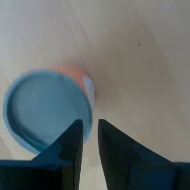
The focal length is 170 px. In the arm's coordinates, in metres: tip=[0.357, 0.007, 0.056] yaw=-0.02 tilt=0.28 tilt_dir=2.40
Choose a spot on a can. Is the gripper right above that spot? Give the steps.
Can: at (46, 113)
Spot straight below the gripper: (97, 106)
Error right in the image ≈ -0.032 m
Error up in the image ≈ 0.005 m, after correcting for the viewing angle (in raw pixels, the point is below the landing spot)
Image right, in the arm's axes = (cos(yaw), sin(yaw)) = (cos(-0.02), sin(-0.02)) = (1.000, -0.020)
Image up, in the arm's axes = (-sin(yaw), cos(yaw)) = (0.020, 1.000)
Move = error right × image right + error up × image up = -0.032 × (1.000, -0.020) + 0.005 × (0.020, 1.000) = (-0.032, 0.006) m
Target = tip + move = (0.357, 0.007) + (-0.032, 0.006) = (0.325, 0.013) m
Distance to move = √((-0.032)² + 0.006²) = 0.033 m
Lined up (within 0.02 m)? 0.033 ≥ 0.02, so no
